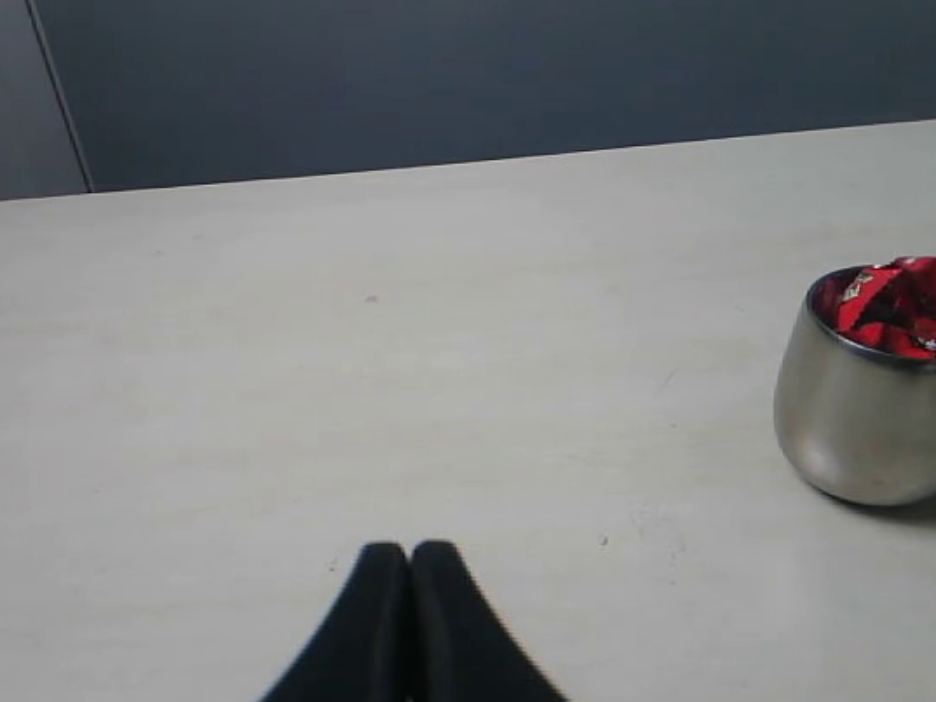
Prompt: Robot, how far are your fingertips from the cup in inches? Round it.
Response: ~11 in.

